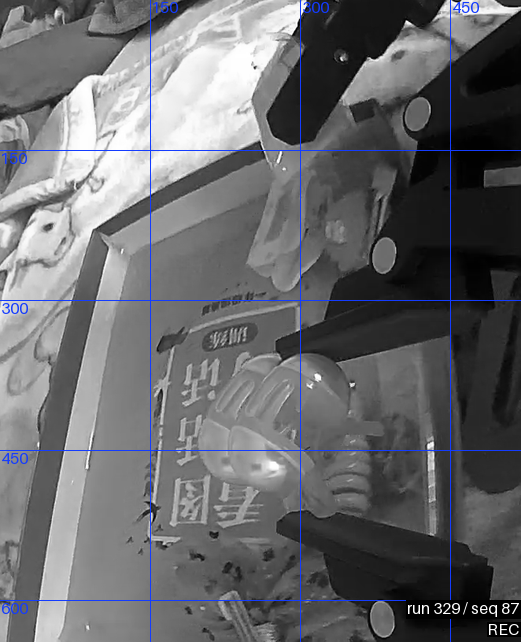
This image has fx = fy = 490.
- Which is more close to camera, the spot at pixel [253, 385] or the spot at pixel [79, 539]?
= spot at pixel [253, 385]
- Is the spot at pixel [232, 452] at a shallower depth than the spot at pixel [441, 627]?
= no
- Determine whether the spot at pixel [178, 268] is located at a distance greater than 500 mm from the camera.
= no
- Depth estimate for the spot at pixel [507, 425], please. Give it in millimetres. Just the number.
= 160
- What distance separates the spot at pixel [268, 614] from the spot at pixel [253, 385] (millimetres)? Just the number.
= 84
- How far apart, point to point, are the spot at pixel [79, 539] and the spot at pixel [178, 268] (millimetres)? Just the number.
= 189
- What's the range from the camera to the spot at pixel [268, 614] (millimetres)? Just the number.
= 141
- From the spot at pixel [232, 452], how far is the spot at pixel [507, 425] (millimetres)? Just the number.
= 109
